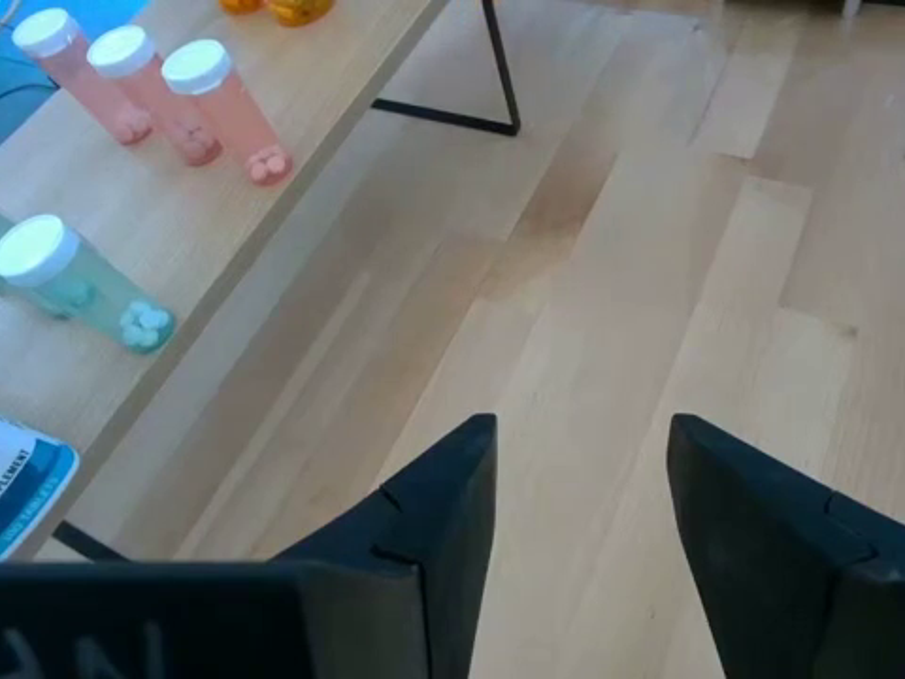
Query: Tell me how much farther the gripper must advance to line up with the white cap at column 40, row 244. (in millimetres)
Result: 110 millimetres
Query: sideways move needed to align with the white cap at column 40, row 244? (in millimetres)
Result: Left by 178 millimetres
